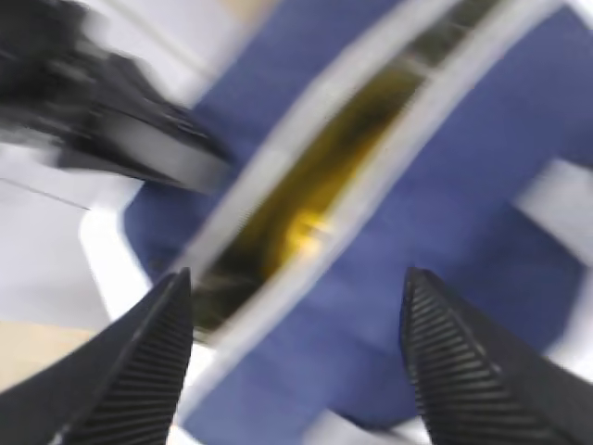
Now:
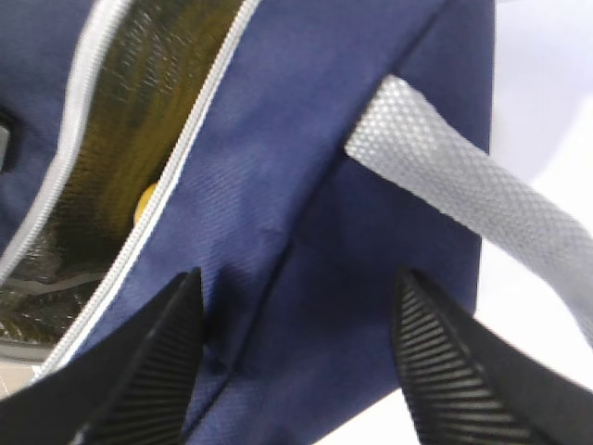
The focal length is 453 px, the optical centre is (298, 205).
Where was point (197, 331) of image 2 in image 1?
on the gripper
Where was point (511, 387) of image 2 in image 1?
on the gripper
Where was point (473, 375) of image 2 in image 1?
on the gripper
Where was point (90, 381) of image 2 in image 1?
on the gripper
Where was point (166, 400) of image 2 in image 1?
on the gripper
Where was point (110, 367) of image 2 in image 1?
on the gripper
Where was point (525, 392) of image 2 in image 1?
on the gripper
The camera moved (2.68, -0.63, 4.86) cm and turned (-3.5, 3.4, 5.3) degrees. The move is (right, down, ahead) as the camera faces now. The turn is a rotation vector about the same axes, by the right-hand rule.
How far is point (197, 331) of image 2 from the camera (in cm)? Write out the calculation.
Match in image 1: it moves with the camera, so can't triangulate
Estimated depth ≈ 11.4 cm
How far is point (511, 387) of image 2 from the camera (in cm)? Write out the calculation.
Match in image 1: it moves with the camera, so can't triangulate
Estimated depth ≈ 6.9 cm
